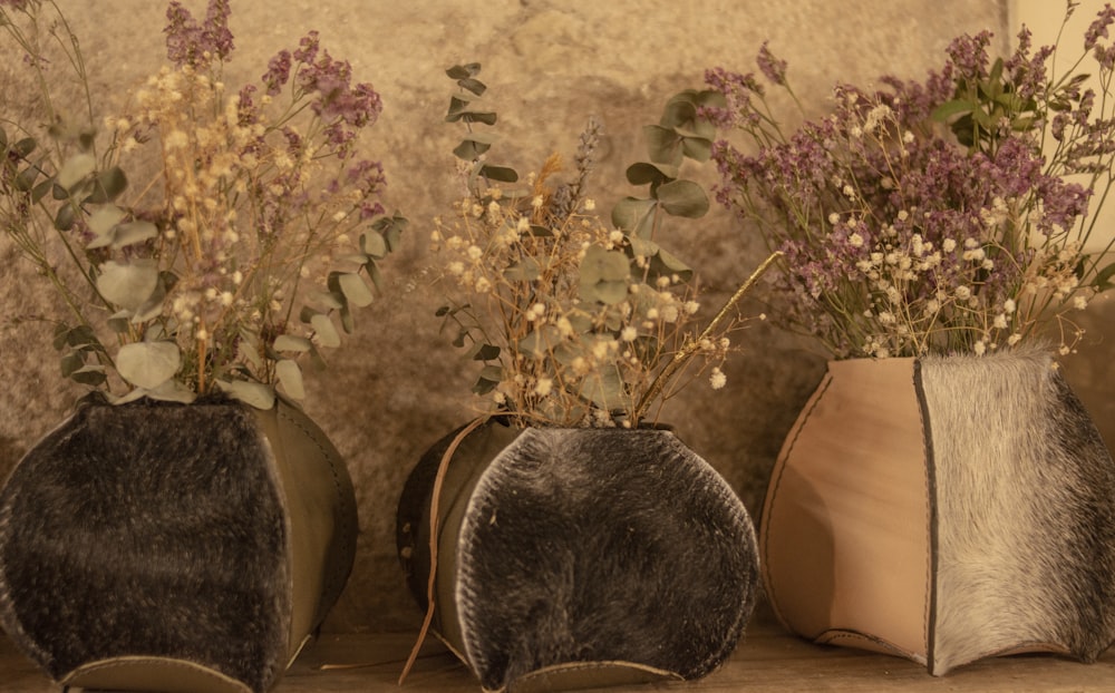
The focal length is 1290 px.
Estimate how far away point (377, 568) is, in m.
0.742
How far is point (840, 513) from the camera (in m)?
0.684
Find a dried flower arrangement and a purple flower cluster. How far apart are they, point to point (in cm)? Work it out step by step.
Dried flower arrangement: at (575, 277), depth: about 64.6 cm
Purple flower cluster: at (326, 90), depth: about 61.5 cm
Difference in the image plane: about 14.9 cm
Depth difference = 64.6 - 61.5 = 3.1 cm
Total distance = sqrt(difference in the image plane^2 + depth difference^2) = sqrt(14.9^2 + 3.1^2) = 15.2 cm
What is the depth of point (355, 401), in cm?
74.4
